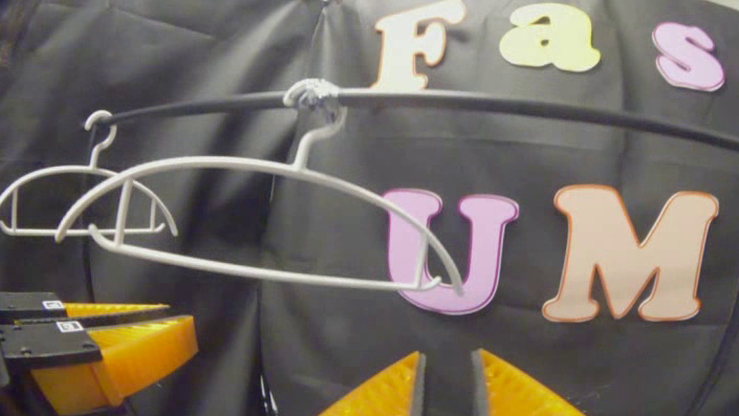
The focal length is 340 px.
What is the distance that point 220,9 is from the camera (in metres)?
0.727

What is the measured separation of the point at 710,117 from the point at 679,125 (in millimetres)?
481

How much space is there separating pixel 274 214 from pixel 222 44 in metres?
0.558

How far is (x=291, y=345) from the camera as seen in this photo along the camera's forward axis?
0.834 metres

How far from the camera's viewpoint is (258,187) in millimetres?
852

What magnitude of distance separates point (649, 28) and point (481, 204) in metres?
0.665

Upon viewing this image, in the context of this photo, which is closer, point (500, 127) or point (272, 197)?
point (500, 127)

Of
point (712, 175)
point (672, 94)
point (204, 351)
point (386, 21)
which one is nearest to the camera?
point (712, 175)

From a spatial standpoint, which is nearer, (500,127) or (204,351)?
(500,127)

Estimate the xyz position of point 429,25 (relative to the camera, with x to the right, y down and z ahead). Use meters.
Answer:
(0.130, -0.556, 0.766)

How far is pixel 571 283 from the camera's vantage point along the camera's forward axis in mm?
514

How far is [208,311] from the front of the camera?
75.7cm

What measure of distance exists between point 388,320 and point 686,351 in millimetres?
666

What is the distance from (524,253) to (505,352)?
0.239 metres

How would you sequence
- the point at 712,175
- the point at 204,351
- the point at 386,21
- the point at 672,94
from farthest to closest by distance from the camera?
1. the point at 386,21
2. the point at 204,351
3. the point at 672,94
4. the point at 712,175

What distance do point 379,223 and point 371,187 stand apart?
96 mm

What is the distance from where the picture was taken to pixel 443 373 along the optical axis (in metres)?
0.632

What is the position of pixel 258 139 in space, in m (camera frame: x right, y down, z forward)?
(-0.287, -0.191, 0.801)

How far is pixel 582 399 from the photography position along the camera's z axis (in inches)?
18.56

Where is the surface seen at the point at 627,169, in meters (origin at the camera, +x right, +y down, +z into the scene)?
(0.473, -0.088, 0.484)

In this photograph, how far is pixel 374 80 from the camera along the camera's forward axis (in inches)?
32.32

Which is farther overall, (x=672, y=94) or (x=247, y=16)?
(x=247, y=16)

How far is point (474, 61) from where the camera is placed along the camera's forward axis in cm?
68.5
